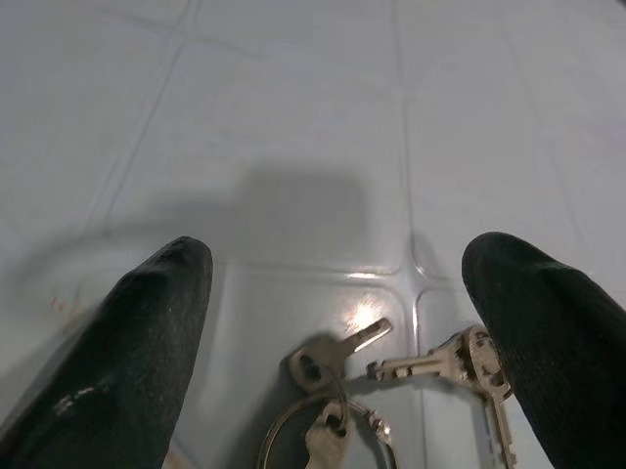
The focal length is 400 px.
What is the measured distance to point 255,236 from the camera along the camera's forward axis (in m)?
0.137

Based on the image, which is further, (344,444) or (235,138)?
(235,138)

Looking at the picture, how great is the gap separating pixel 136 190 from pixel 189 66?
68 millimetres

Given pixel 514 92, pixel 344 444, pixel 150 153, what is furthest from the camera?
pixel 514 92

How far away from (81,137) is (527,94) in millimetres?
245

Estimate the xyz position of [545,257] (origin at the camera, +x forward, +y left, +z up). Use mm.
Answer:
(80, -47, -6)

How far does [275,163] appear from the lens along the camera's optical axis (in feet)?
0.511

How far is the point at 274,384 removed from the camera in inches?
4.47

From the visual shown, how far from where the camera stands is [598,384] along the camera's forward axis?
62mm

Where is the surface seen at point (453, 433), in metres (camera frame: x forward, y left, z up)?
(0.123, -0.043, -0.063)

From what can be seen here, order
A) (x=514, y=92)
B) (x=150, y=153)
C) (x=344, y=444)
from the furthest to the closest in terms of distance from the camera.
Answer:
(x=514, y=92) → (x=150, y=153) → (x=344, y=444)

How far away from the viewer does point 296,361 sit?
4.53 inches

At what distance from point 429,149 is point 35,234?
157mm

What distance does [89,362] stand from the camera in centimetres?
5.8

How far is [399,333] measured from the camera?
132mm

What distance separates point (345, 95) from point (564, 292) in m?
0.141

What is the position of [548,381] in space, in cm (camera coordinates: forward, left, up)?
(7.3, -4.3, -2.8)

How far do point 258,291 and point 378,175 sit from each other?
0.073 metres

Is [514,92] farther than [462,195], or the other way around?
[514,92]

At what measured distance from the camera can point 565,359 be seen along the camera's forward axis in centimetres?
6.8

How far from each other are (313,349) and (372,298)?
30 millimetres

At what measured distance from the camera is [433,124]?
0.197 metres

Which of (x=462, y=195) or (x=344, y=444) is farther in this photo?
(x=462, y=195)
